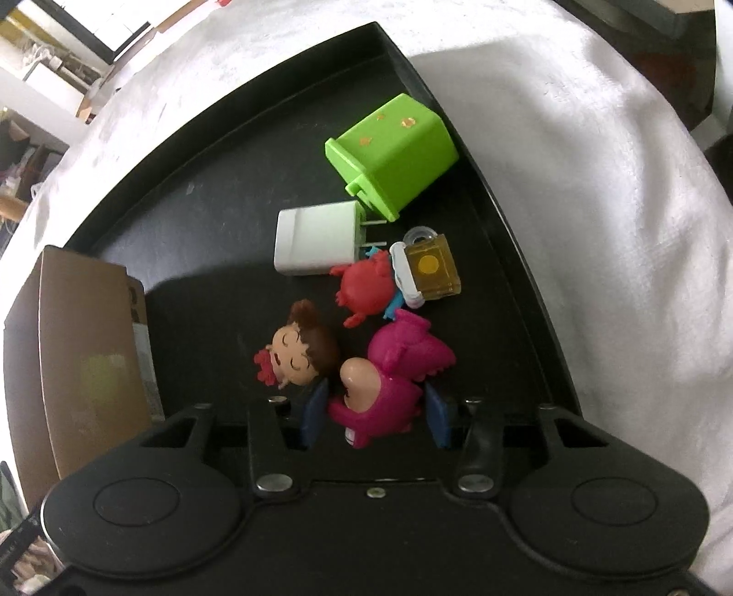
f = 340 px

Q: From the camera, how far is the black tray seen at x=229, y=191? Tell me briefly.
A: About 222 mm from the camera.
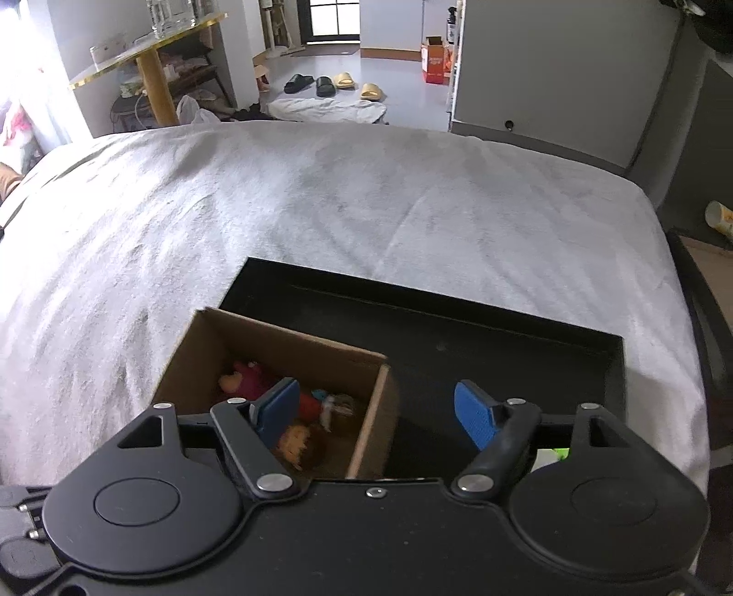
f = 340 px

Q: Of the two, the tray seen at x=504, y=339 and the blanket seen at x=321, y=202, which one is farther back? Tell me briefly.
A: That's the blanket.
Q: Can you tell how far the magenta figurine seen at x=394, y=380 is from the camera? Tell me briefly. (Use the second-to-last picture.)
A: 126 mm.
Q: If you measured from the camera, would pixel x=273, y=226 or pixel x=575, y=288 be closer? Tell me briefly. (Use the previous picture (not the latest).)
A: Pixel x=575, y=288 is nearer the lens.
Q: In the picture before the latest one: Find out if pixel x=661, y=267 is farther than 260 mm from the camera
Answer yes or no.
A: no
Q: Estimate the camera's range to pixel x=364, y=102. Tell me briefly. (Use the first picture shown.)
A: Around 204 mm.
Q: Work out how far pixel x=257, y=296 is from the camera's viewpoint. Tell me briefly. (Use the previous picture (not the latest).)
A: Its depth is about 197 mm.
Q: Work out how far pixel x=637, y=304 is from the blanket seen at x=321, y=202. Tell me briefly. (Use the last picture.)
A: roughly 450 mm
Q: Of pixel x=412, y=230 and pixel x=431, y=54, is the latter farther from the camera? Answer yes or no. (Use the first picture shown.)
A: yes
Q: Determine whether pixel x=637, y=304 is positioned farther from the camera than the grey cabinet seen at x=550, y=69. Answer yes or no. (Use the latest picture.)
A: no
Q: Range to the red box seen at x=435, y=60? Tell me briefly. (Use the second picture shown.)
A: I'd estimate 1656 mm.
